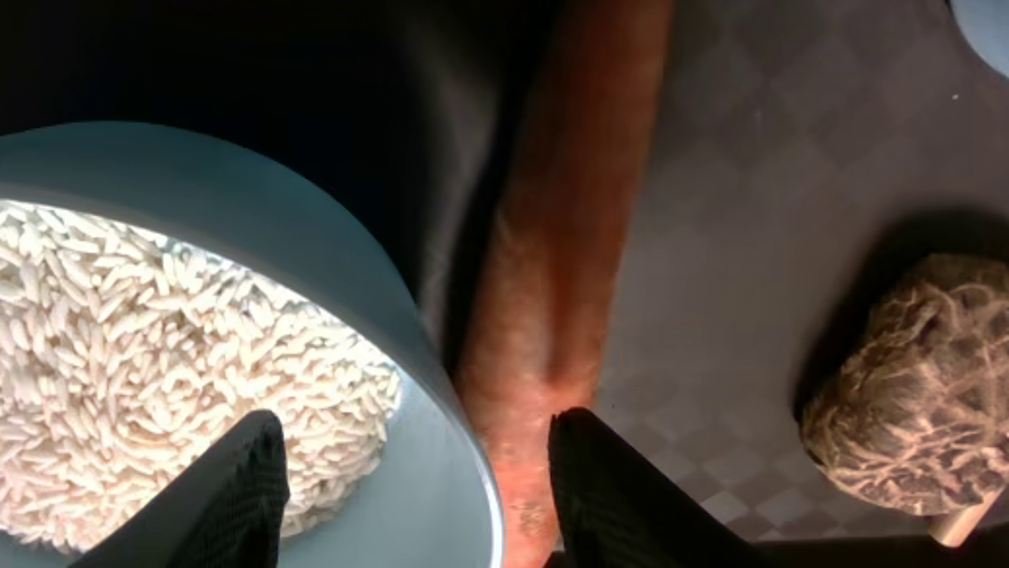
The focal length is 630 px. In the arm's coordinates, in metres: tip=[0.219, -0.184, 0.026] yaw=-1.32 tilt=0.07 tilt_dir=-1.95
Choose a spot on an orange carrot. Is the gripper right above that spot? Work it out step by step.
Orange carrot: at (527, 372)
Going straight down, the gripper lands at: (405, 306)
Offset right in the picture ~ 0.021 m
Offset up in the picture ~ 0.000 m
Picture right, in the arm's axes = (cos(yaw), sin(yaw)) = (cos(-1.32), sin(-1.32)) = (0.248, -0.969)
Picture up, in the arm's axes = (-sin(yaw), cos(yaw)) = (0.969, 0.248)
Move = offset right * picture right + offset up * picture up = 0.021 * (0.248, -0.969) + 0.000 * (0.969, 0.248) = (0.005, -0.020) m
Target = tip + move = (0.219, -0.184) + (0.005, -0.020) = (0.224, -0.204) m
Distance to move = sqrt(0.005**2 + (-0.020)**2) = 0.021 m
Lined up (within 0.02 m)? 0.021 >= 0.02, so no
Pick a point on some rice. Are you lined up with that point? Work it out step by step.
Rice: at (92, 343)
Going straight down, the gripper lands at: (405, 306)
Offset right in the picture ~ -0.056 m
Offset up in the picture ~ 0.002 m
Picture right, in the arm's axes = (cos(yaw), sin(yaw)) = (cos(-1.32), sin(-1.32)) = (0.248, -0.969)
Picture up, in the arm's axes = (-sin(yaw), cos(yaw)) = (0.969, 0.248)
Move = offset right * picture right + offset up * picture up = -0.056 * (0.248, -0.969) + 0.002 * (0.969, 0.248) = (-0.012, 0.055) m
Target = tip + move = (0.219, -0.184) + (-0.012, 0.055) = (0.207, -0.129) m
Distance to move = sqrt((-0.012)**2 + 0.055**2) = 0.056 m
Lined up (within 0.02 m)? 0.056 >= 0.02, so no
